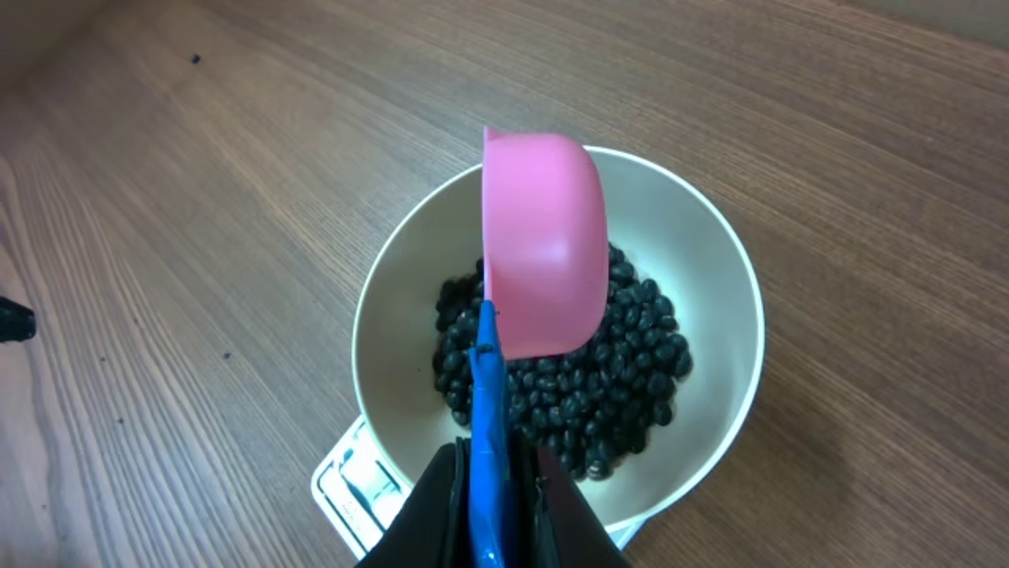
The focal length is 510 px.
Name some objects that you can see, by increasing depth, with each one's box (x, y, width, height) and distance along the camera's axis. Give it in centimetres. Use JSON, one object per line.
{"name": "black bean", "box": [586, 459, 26, 22], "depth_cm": 23.0}
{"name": "black bean", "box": [653, 401, 20, 25], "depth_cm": 23.1}
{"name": "black bean", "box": [646, 371, 29, 30], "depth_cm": 23.4}
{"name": "white bowl", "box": [353, 147, 412, 383], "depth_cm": 23.7}
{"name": "black bean", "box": [673, 350, 21, 29], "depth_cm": 23.8}
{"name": "black bean", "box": [653, 295, 20, 21], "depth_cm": 25.3}
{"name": "black bean", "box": [610, 262, 25, 22], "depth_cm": 26.2}

